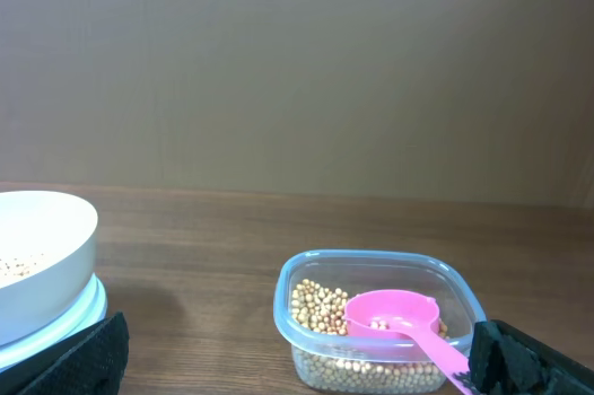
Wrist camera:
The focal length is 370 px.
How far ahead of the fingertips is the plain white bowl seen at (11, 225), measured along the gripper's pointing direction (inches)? 9.2 inches
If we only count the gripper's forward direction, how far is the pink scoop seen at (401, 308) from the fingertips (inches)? 6.8 inches
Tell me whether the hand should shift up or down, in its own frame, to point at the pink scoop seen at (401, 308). down
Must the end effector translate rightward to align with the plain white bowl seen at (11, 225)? no
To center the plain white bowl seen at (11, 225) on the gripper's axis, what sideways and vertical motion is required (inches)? left 11.2 inches and down 3.7 inches
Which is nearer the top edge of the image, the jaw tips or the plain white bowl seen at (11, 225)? the plain white bowl seen at (11, 225)
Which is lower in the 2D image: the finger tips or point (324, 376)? point (324, 376)
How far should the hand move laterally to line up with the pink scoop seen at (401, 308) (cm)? right 8.0 centimeters
